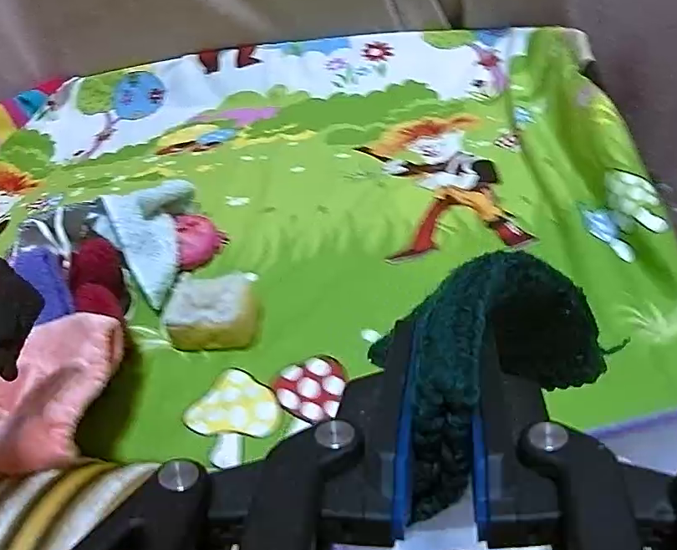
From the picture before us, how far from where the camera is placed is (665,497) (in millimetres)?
60

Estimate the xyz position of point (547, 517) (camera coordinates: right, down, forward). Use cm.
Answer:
(2.7, 3.5, 6.2)

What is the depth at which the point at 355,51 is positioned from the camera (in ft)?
2.318

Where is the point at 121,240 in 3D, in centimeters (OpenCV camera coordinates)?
(-17.7, -2.2, 39.2)

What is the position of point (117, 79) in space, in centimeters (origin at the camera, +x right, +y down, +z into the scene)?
(-38.7, -30.6, 76.8)

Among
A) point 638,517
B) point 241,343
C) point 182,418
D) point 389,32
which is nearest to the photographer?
point 638,517

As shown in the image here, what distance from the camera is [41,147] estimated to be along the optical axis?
28.30 inches

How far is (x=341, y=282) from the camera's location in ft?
1.288

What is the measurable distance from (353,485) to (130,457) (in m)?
0.280

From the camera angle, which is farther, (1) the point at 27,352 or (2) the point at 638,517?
(1) the point at 27,352

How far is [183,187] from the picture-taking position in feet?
1.581

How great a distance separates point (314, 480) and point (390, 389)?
0.083ft

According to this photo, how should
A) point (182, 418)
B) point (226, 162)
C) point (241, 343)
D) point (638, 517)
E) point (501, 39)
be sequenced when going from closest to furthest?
point (638, 517), point (182, 418), point (241, 343), point (226, 162), point (501, 39)

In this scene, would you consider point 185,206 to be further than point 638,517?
Yes

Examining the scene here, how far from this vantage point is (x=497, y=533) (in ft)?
0.210

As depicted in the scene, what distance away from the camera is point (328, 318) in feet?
1.204

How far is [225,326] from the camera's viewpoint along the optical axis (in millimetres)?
344

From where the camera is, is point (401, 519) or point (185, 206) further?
point (185, 206)

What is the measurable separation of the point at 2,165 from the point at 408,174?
612 millimetres

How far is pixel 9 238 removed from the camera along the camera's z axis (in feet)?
1.791

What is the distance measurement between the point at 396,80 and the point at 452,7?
14.4 centimetres

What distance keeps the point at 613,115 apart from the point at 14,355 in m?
0.456

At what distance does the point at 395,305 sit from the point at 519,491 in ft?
0.979
